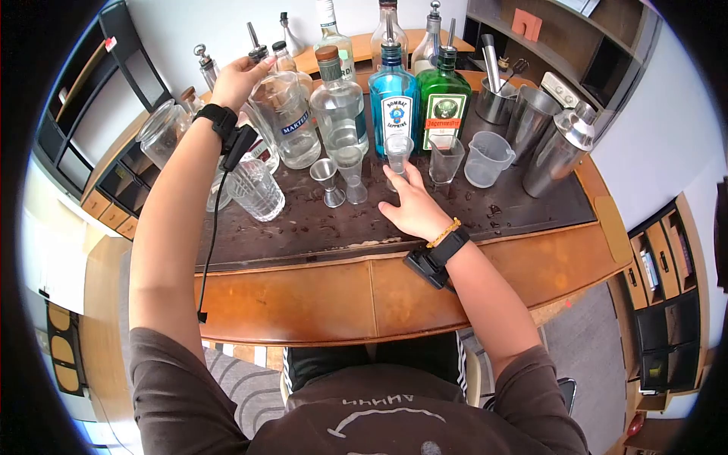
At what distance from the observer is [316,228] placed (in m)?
0.41

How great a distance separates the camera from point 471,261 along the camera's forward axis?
0.29 metres

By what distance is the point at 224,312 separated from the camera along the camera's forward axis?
343mm

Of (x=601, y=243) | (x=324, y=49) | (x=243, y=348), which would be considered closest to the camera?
(x=324, y=49)

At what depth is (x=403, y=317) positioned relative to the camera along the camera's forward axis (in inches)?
13.09

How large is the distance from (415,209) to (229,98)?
0.958 ft

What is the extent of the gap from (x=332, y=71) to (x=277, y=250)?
31.5 centimetres

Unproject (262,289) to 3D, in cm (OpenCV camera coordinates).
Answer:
(-20.2, 9.3, 36.0)

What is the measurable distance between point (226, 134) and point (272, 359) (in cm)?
79.2

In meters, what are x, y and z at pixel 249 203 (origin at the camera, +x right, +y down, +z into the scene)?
(-0.228, -0.055, 0.362)

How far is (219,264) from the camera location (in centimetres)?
39.1

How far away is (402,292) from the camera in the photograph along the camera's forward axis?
0.35m

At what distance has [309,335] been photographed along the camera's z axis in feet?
1.08

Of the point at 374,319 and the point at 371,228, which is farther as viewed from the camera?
the point at 371,228

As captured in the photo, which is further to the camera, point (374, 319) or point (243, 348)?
point (243, 348)

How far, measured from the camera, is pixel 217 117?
0.20m

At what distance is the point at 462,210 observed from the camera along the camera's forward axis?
410mm

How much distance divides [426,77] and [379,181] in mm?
224

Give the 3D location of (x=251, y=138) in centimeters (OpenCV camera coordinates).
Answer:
(-18.4, -13.9, 27.8)

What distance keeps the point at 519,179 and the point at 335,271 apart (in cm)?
41.7

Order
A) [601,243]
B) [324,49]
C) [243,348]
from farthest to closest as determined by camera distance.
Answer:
[243,348], [601,243], [324,49]

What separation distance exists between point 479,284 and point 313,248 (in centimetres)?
26.8

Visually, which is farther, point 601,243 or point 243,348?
point 243,348
